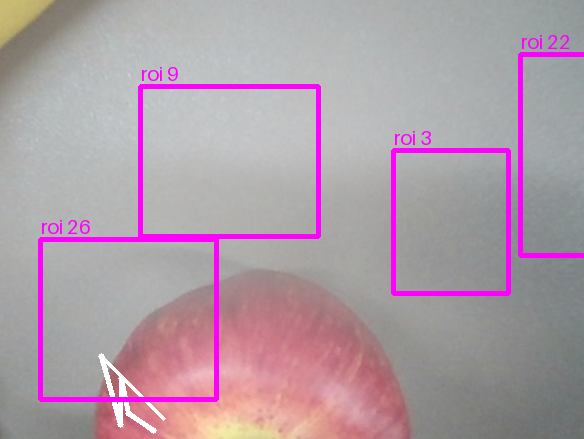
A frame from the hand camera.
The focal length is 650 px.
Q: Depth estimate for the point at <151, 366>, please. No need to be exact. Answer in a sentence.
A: It's roughly 5 inches from the lens.
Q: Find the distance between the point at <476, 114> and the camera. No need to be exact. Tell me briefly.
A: Estimated at 7 inches.
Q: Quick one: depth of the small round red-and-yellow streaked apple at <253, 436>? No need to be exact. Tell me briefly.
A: Maybe 5 inches.
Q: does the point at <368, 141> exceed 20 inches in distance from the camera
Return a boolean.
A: false
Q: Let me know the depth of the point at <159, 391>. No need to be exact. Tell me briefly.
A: 5 inches, roughly.
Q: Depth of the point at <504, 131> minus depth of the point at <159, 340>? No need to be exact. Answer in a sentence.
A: My estimate is 2 inches.
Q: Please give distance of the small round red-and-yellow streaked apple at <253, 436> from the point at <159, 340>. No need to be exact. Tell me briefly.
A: Estimated: 1 inch.
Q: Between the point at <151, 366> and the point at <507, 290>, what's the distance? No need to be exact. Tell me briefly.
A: About 4 inches.
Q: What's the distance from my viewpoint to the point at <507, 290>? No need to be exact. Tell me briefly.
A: 7 inches or so.
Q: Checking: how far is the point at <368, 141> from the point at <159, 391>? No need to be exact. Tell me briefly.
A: 4 inches
